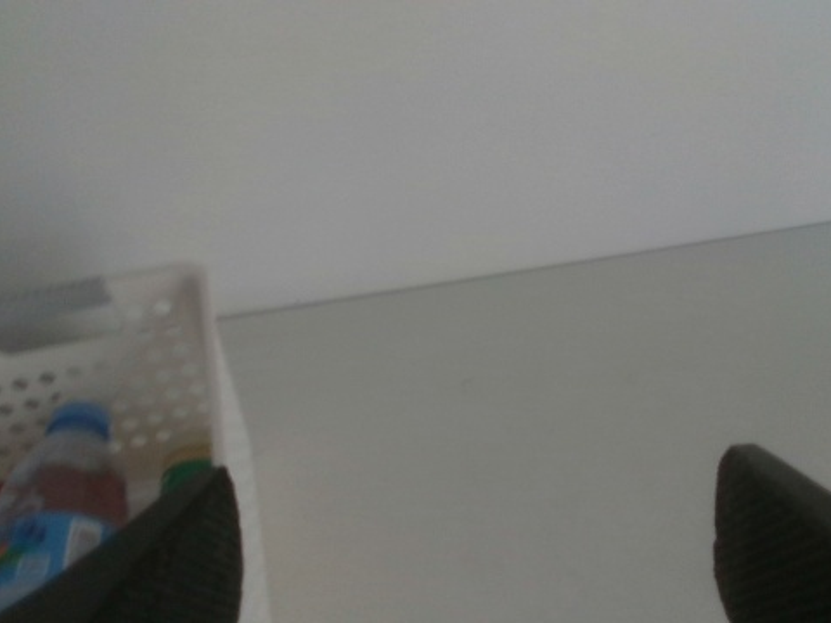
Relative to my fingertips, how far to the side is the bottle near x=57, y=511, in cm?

left 20.1 cm

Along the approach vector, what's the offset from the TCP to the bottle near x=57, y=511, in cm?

about 22.6 cm

